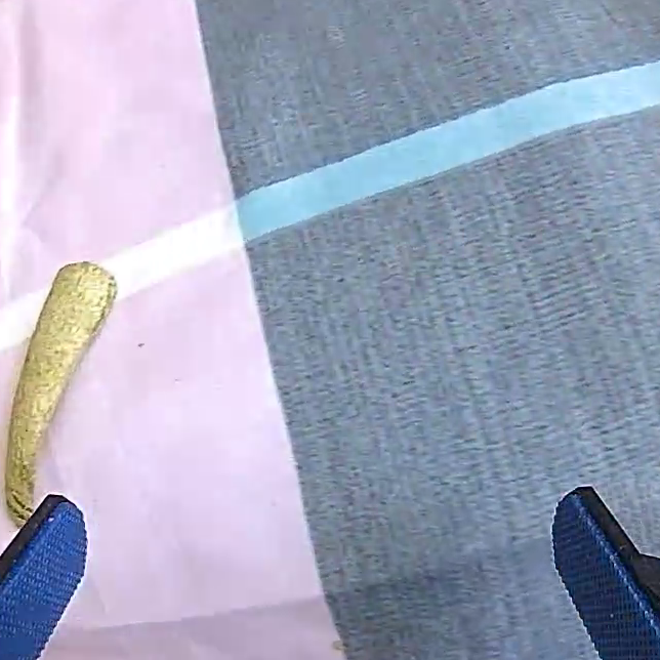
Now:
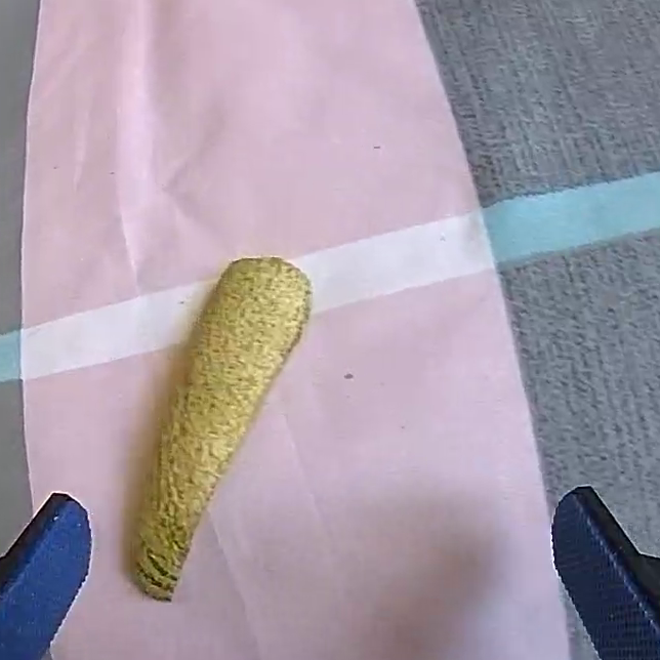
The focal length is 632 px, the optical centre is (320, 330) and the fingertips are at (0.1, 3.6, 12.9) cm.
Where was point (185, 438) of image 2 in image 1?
[24, 400]
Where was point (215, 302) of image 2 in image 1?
[48, 300]
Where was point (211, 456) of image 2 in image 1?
[38, 410]
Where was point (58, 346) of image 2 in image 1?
out of view
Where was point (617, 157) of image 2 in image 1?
[351, 137]
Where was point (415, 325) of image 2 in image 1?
[186, 299]
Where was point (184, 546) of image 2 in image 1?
[30, 481]
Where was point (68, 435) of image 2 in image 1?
out of view
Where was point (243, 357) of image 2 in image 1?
[58, 336]
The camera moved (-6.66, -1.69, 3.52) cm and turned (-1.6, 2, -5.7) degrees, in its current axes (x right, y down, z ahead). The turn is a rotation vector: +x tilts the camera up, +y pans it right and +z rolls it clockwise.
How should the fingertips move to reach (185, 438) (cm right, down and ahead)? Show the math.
Match in image 1: (24, 400)
Lens distortion: too large to triangulate
Depth by eye ~ 13.8 cm
Right of the camera = (x - centre x) * depth / focal length = (185 - 320) * 13.8 / 632 = -2.9 cm
Down from the camera = (y - centre y) * depth / focal length = (438 - 330) * 13.8 / 632 = 2.4 cm
From the fingertips = (right, down, depth) - fingertips = (-2.9, 2.4, 13.8) - (0.1, 3.6, 12.9) = (-3.0, -1.2, 0.9) cm
Is that point where the fingertips would close? maybe
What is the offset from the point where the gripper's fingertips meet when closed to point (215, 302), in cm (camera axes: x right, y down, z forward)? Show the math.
Match in image 1: (48, 300)
Lens distortion: too large to triangulate
Depth by eye ~ 15.0 cm
Right of the camera = (x - centre x) * depth / focal length = (215 - 320) * 15.0 / 632 = -2.5 cm
Down from the camera = (y - centre y) * depth / focal length = (302 - 330) * 15.0 / 632 = -0.7 cm
From the fingertips = (right, down, depth) - fingertips = (-2.5, -0.7, 15.0) - (0.1, 3.6, 12.9) = (-2.6, -4.3, 2.1) cm
Is that point where the fingertips would close? no
